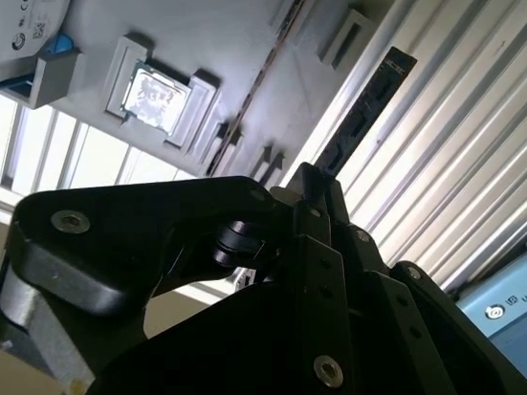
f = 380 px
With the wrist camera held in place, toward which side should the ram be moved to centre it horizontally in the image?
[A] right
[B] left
[B]

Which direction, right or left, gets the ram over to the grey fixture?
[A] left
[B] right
[A]

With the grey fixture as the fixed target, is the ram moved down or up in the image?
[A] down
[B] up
[B]

